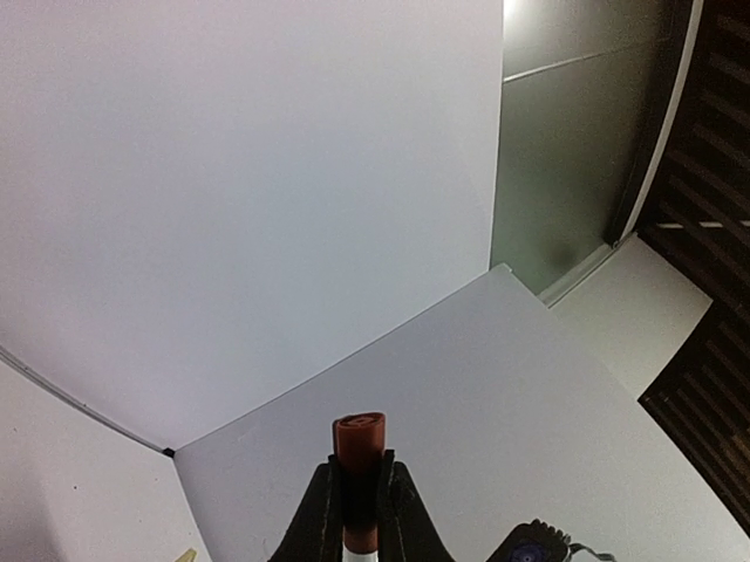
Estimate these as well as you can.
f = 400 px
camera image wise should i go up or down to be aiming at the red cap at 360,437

Up

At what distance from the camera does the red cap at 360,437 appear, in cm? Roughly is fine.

About 9 centimetres

